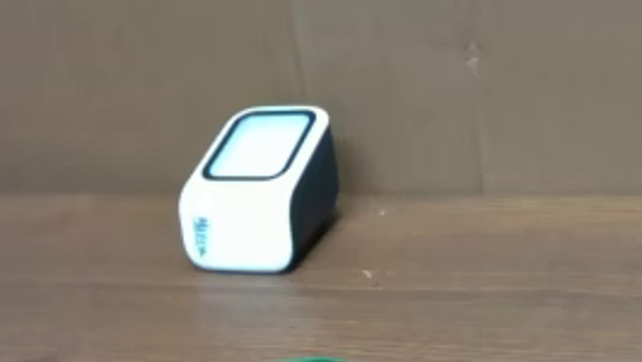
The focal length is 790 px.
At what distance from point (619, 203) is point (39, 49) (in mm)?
553

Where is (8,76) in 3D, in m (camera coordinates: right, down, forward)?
(-0.295, -0.100, 0.835)

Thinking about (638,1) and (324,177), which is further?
(324,177)

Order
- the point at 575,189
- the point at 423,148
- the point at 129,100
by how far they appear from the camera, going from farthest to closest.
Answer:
the point at 129,100
the point at 423,148
the point at 575,189

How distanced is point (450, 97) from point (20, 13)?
416 mm

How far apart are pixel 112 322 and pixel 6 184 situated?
1.299ft

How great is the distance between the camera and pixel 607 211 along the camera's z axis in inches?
22.52

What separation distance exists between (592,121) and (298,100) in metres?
0.25

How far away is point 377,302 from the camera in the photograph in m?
0.52

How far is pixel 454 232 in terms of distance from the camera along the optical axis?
1.938 feet

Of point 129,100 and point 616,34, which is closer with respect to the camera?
point 616,34

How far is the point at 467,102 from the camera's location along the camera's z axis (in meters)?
0.63

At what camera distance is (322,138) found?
60.8cm

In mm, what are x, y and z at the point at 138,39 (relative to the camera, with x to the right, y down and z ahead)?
(-156, -124, 745)

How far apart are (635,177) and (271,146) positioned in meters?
0.28

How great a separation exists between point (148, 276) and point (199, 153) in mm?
177

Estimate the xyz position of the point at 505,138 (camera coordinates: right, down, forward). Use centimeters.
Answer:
(15.1, -3.5, 62.6)

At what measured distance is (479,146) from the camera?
63.9cm

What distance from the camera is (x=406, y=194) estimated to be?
677 millimetres

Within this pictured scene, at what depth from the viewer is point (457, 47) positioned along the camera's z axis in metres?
0.61

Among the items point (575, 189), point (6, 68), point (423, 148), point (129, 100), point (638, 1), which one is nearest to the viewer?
point (638, 1)

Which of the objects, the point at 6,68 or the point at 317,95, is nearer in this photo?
the point at 317,95

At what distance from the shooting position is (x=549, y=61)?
0.58 meters
